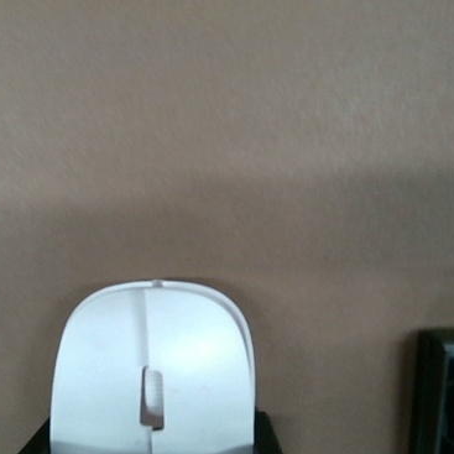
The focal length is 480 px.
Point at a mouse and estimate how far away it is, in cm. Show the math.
Location: (152, 406)
Edge pixels: (50, 421), (252, 421)
Size in pixels = 252 − 50 = 202 px
Actual size ≈ 6.0 cm
Depth = focal length × actual size / size in pixels = 480 × 6.0 / 202 = 14.3 cm
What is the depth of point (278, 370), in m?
0.149
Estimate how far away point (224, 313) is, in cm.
14.3
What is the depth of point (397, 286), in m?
0.145
